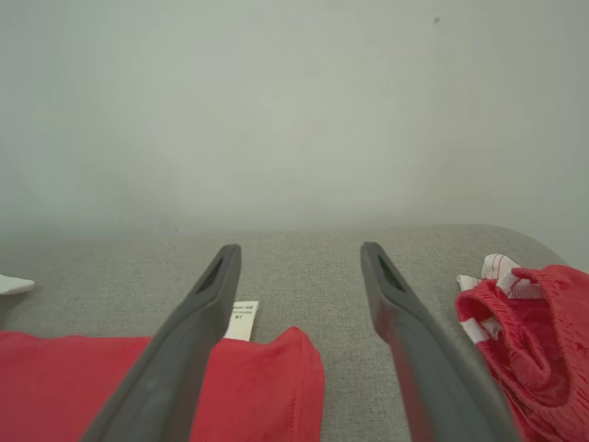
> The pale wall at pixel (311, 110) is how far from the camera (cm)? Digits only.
42.6
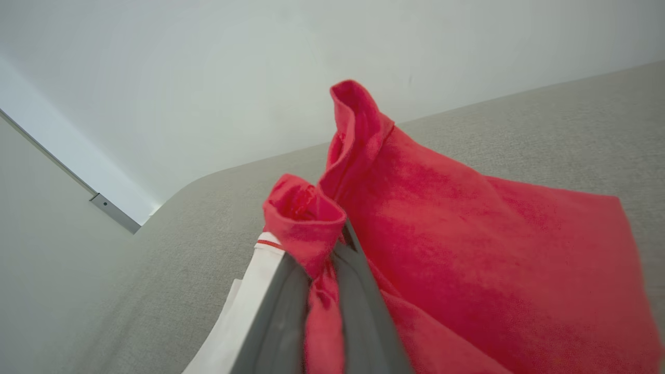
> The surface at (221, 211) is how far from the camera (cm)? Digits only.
40.1
